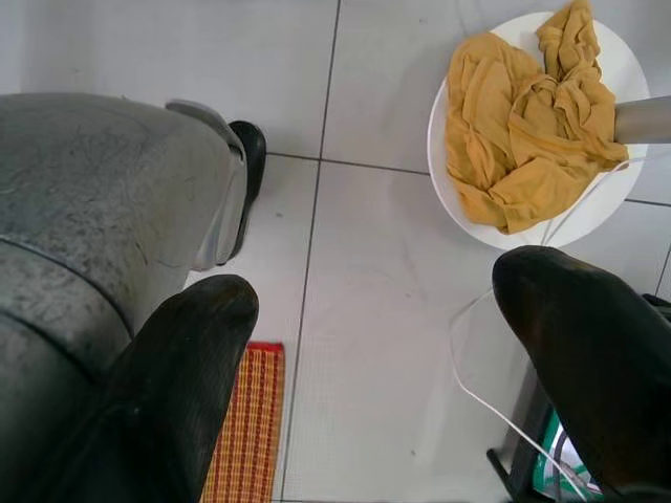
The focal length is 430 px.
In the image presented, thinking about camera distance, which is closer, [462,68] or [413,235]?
[462,68]

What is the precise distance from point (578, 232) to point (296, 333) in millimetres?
430

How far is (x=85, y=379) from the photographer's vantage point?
7.4 centimetres

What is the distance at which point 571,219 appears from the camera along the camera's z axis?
55.3 centimetres

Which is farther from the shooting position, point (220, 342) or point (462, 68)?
point (462, 68)

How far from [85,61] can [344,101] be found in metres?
0.334

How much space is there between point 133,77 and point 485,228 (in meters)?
0.500

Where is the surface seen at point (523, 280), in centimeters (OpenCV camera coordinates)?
(4.0, 0.7, 8.9)

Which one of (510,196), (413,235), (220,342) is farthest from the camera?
(413,235)

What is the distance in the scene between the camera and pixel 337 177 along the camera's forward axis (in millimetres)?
602

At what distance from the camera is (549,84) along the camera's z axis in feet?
1.499

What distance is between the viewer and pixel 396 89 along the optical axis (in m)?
0.569

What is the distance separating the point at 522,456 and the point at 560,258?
742mm

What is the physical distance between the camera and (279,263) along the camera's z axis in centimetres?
63.0

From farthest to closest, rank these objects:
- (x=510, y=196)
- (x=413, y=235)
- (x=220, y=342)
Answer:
1. (x=413, y=235)
2. (x=510, y=196)
3. (x=220, y=342)

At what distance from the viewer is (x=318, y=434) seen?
2.355ft

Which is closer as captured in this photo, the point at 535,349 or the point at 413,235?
the point at 535,349

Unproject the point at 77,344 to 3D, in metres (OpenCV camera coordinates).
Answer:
(-0.046, 0.017, 0.074)

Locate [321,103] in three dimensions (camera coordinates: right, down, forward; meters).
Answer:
(-0.019, -0.194, 0.573)

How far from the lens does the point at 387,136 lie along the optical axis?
1.921 ft

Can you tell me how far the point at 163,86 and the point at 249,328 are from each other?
1.800ft

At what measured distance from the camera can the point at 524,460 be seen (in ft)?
2.239
